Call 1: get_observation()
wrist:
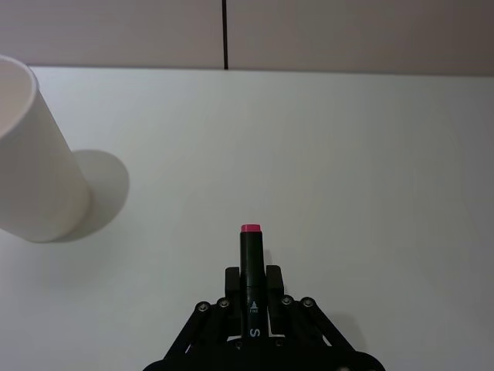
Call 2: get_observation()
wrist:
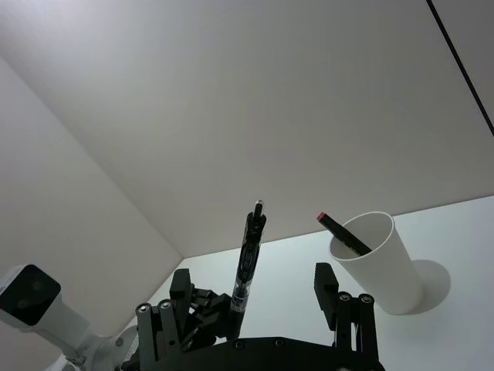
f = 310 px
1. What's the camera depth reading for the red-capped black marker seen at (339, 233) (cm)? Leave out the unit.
40.2
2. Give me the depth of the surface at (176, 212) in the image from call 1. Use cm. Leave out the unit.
27.8
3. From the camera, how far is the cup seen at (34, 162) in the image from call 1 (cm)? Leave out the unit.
18.0
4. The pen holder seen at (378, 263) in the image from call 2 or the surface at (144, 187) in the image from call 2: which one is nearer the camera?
pen holder seen at (378, 263) in the image from call 2
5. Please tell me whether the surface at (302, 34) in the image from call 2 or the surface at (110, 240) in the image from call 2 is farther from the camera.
surface at (110, 240) in the image from call 2
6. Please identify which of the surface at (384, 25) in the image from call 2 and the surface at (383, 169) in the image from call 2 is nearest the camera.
surface at (384, 25) in the image from call 2
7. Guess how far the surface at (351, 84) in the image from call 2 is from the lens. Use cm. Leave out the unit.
46.0
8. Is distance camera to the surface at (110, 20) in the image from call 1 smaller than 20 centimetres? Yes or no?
no
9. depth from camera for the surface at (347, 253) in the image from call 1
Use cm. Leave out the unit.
27.3
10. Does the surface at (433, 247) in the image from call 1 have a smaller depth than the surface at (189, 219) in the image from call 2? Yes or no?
yes
